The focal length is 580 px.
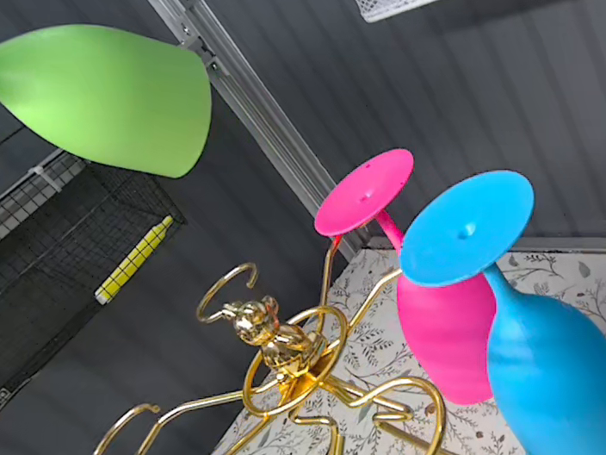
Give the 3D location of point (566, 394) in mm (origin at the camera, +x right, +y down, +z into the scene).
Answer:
(143, 86, 288)

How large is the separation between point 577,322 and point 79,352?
2.259ft

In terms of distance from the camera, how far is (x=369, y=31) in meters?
0.706

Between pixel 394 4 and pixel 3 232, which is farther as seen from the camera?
pixel 3 232

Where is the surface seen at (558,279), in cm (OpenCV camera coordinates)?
(30.4, 5.8, 64.0)

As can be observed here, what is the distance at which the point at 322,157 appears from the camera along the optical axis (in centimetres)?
97.4

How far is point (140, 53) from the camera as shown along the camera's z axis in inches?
15.74

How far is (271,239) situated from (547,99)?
0.518 meters

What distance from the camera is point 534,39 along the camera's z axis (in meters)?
0.553

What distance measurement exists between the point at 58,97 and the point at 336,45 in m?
0.447

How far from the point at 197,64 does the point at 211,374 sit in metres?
0.595

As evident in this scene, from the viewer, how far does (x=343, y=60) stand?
0.775 meters

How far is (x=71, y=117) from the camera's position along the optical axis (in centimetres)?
38.4

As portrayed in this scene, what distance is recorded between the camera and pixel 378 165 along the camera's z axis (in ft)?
1.304

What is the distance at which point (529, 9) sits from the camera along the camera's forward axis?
21.10 inches

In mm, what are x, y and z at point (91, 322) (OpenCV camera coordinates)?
(-254, 118, 842)

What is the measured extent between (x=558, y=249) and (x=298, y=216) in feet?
1.518

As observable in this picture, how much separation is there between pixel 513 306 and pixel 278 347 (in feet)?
0.409

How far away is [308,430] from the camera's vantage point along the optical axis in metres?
0.753
